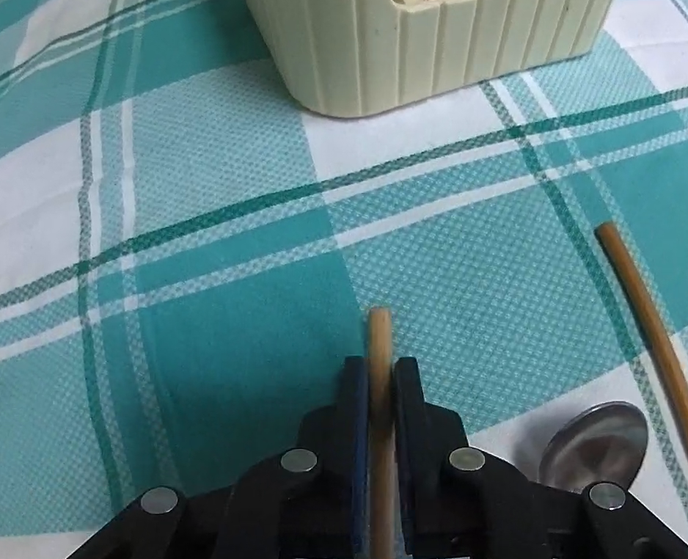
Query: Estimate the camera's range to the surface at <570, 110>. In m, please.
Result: roughly 0.164 m
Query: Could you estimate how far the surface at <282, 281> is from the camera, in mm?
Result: roughly 146 mm
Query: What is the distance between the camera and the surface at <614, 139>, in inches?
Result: roughly 6.2 in
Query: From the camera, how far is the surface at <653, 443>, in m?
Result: roughly 0.114 m
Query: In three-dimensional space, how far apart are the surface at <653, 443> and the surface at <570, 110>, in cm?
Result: roughly 13.5 cm
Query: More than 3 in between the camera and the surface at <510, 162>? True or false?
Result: true
